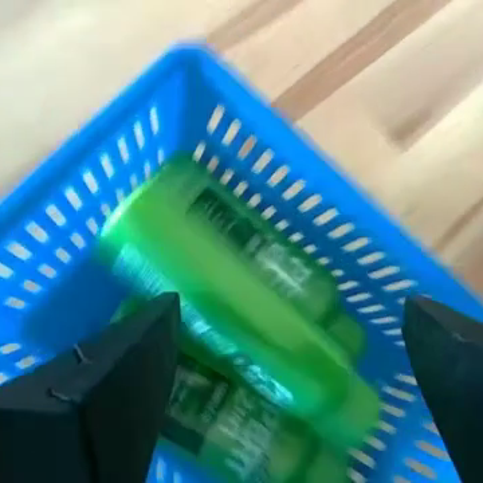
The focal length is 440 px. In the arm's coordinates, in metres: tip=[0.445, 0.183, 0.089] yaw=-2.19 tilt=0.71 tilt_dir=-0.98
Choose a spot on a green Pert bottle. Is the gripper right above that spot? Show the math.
Green Pert bottle: at (236, 336)
Going straight down, the gripper lands at: (263, 331)
Gap right in the picture ~ -0.007 m
Gap up in the picture ~ -0.002 m
Picture right, in the arm's axes = (cos(yaw), sin(yaw)) = (cos(-2.19), sin(-2.19)) = (-0.580, -0.814)
Picture up, in the arm's axes = (-sin(yaw), cos(yaw)) = (0.814, -0.580)
Move = gap right * picture right + gap up * picture up = -0.007 * (-0.580, -0.814) + (-0.002) * (0.814, -0.580) = (0.002, 0.007) m
Goal = tip + move = (0.445, 0.183) + (0.002, 0.007) = (0.447, 0.190) m
Distance to move = sqrt(0.002**2 + 0.007**2) = 0.007 m
Lined up (within 0.02 m)? 0.007 < 0.02, so yes
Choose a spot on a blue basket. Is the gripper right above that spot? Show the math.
Blue basket: at (15, 294)
Going straight down, the gripper lands at: (263, 331)
Gap right in the picture ~ -0.072 m
Gap up in the picture ~ 0.009 m
Picture right, in the arm's axes = (cos(yaw), sin(yaw)) = (cos(-2.19), sin(-2.19)) = (-0.580, -0.814)
Picture up, in the arm's axes = (-sin(yaw), cos(yaw)) = (0.814, -0.580)
Move = gap right * picture right + gap up * picture up = -0.072 * (-0.580, -0.814) + 0.009 * (0.814, -0.580) = (0.049, 0.053) m
Goal = tip + move = (0.445, 0.183) + (0.049, 0.053) = (0.494, 0.236) m
Distance to move = sqrt(0.049**2 + 0.053**2) = 0.072 m
Lined up (within 0.02 m)? 0.072 >= 0.02, so no
